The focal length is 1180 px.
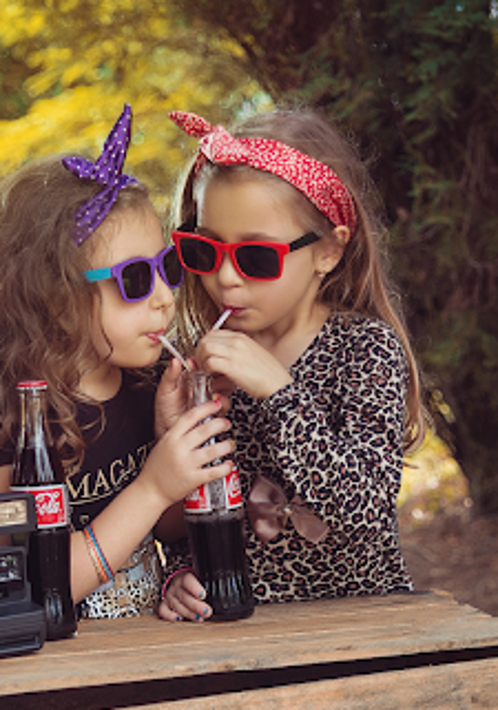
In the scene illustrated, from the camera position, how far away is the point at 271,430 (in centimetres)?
215

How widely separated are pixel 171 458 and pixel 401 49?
3.39m

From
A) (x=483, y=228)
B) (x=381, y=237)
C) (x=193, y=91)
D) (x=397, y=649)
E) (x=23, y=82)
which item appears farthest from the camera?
(x=23, y=82)

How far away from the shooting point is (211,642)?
1914mm

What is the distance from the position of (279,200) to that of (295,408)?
46 cm

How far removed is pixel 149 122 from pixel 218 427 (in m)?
4.82

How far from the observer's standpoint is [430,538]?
6.20 m

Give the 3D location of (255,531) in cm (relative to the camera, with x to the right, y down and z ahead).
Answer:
(1, 36, 237)

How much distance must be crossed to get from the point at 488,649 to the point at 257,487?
1.84 feet

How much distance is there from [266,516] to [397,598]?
0.30 metres

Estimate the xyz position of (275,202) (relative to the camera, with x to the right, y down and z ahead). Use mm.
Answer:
(51, -299, 2376)

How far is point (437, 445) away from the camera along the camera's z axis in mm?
6852

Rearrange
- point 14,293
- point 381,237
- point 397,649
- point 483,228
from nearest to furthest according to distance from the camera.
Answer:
point 397,649, point 14,293, point 381,237, point 483,228

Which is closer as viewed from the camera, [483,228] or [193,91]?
[483,228]

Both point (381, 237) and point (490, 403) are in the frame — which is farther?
point (490, 403)

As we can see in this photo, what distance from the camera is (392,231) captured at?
523 cm

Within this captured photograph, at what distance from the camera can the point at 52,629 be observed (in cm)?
199

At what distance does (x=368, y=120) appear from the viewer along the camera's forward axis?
5081mm

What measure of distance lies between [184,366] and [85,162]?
435mm

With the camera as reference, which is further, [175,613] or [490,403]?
[490,403]

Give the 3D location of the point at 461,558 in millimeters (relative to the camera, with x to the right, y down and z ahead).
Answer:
(1016, 976, 5678)

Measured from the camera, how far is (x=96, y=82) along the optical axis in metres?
7.04

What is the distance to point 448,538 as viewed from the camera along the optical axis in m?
6.10
